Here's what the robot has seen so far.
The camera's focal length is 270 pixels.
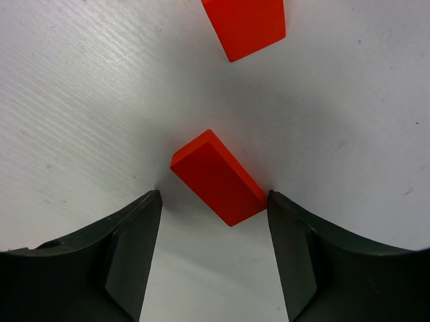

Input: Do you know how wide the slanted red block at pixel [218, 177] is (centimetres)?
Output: about 2.6 centimetres
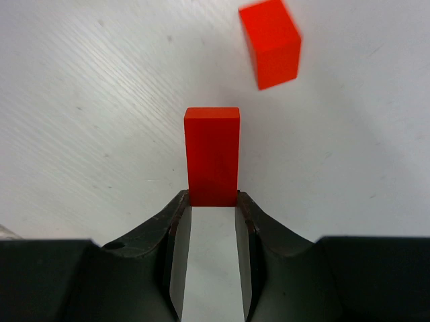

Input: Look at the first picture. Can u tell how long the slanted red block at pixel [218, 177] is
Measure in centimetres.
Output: about 5.1 centimetres
